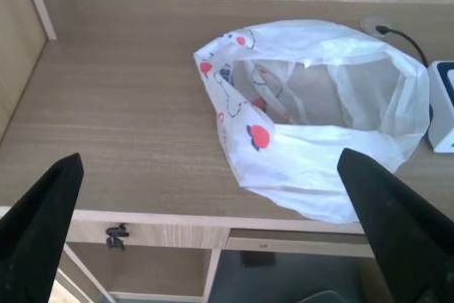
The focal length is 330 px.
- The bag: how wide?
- about 11.5 in
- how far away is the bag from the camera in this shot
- about 19.4 in
